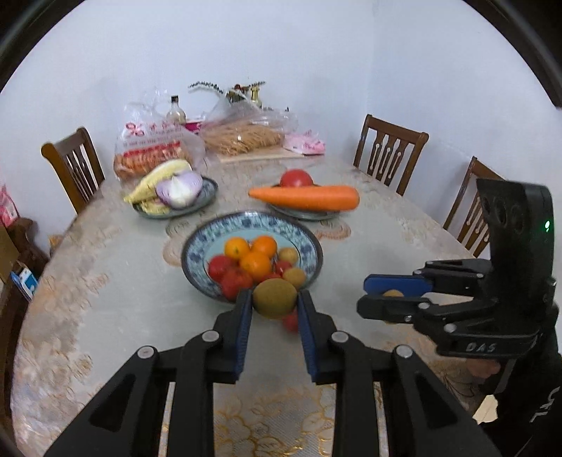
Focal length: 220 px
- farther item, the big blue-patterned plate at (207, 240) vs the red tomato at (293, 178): The red tomato.
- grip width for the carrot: 1.5 inches.
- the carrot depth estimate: 13.2 inches.
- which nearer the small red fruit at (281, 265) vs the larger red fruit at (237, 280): The larger red fruit.
